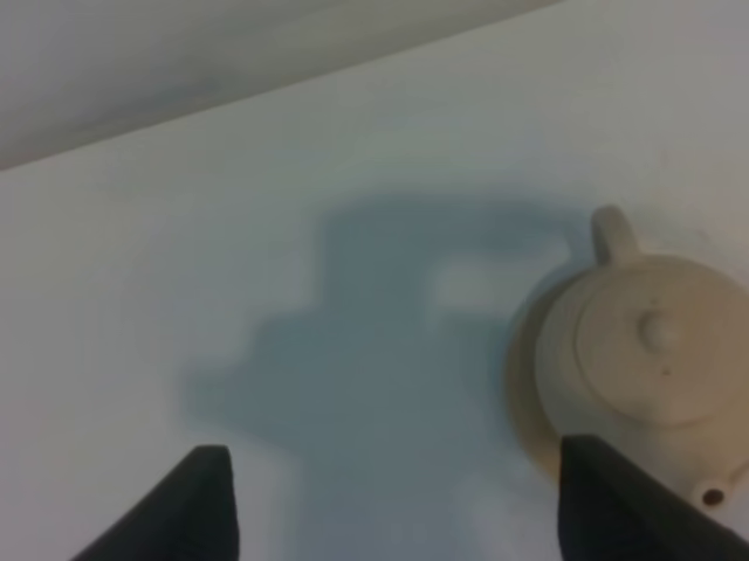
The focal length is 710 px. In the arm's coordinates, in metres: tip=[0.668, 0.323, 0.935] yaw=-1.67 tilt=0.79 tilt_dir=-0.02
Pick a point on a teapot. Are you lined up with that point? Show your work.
Teapot: at (655, 351)
Where the gripper would land if lowered straight down: (427, 525)
Error right in the picture ≈ 0.085 m
Error up in the picture ≈ 0.054 m
Picture right, in the arm's axes = (cos(yaw), sin(yaw)) = (cos(-1.67), sin(-1.67)) = (-0.099, -0.995)
Picture up, in the arm's axes = (-sin(yaw), cos(yaw)) = (0.995, -0.099)
Move = error right × picture right + error up × picture up = 0.085 × (-0.099, -0.995) + 0.054 × (0.995, -0.099) = (0.045, -0.090) m
Target = tip + move = (0.668, 0.323) + (0.045, -0.090) = (0.713, 0.233) m
Length of the move = √(0.045² + (-0.090)²) = 0.101 m
Lined up (within 0.02 m)? 0.101 ≥ 0.02, so no
